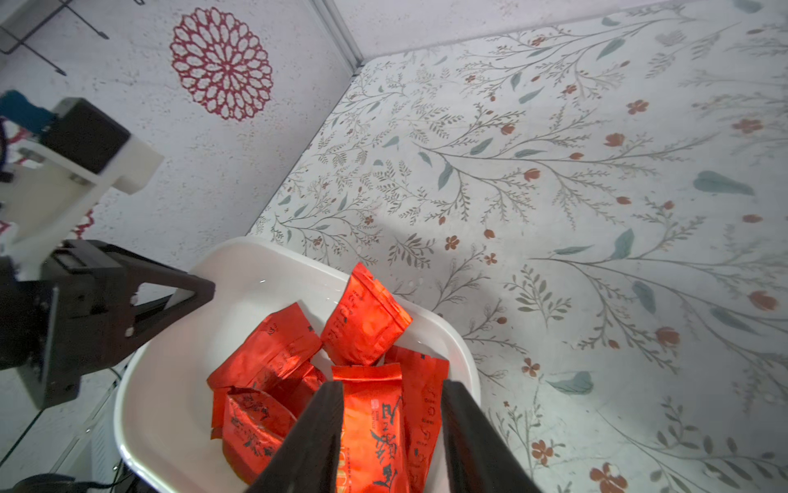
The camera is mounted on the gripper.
does the bag at (370, 426) fall within 60 mm of gripper tips
Options: No | Yes
Answer: No
